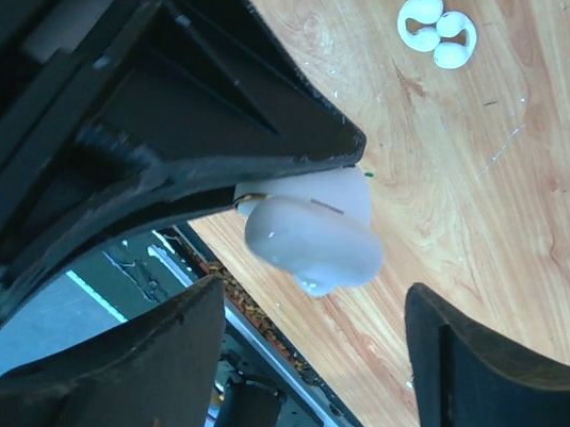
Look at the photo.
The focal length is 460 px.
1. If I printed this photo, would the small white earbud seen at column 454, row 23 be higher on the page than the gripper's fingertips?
yes
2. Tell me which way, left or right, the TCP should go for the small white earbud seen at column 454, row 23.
right
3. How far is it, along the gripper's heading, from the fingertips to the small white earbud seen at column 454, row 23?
0.146 m
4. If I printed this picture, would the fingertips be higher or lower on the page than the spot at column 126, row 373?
higher
